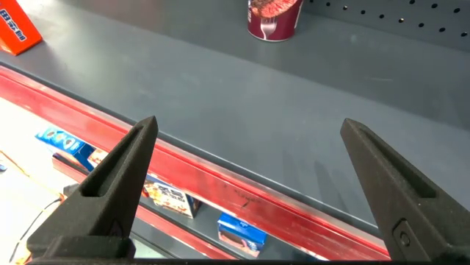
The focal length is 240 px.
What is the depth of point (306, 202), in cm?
21.3
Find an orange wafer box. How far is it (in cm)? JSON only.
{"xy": [20, 36], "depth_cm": 30.4}
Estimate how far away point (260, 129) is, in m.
0.252
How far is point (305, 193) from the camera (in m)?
0.214
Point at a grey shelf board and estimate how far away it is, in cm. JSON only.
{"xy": [250, 99], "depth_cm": 27.6}
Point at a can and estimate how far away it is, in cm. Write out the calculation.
Location: (273, 14)
Endpoints: (248, 20), (297, 20)
Apparent span = 297 - 248 = 49 px
True span ≈ 6.8 cm
Depth = focal length · true span / apparent span = 240 · 6.8 / 49 = 33.3 cm
